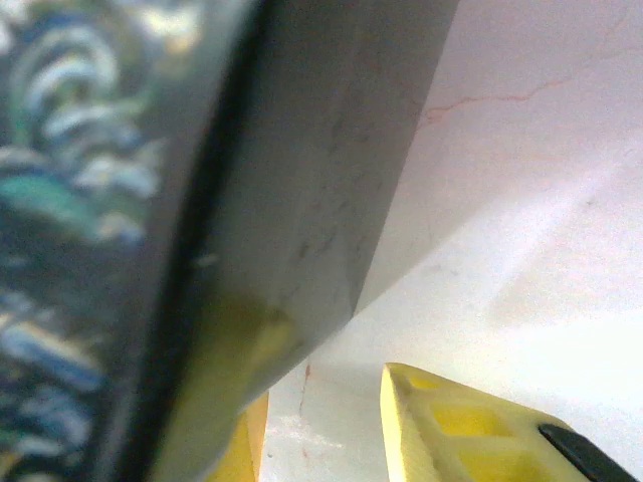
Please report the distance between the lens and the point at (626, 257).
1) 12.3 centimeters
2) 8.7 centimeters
2
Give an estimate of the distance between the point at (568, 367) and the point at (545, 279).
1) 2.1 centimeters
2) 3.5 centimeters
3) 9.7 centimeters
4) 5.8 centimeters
1
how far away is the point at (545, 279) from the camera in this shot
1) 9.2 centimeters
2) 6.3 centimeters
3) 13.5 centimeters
1
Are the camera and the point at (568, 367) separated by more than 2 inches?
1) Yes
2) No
1
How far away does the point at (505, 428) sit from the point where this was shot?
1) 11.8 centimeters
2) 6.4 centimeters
2
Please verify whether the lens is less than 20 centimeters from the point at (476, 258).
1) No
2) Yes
2
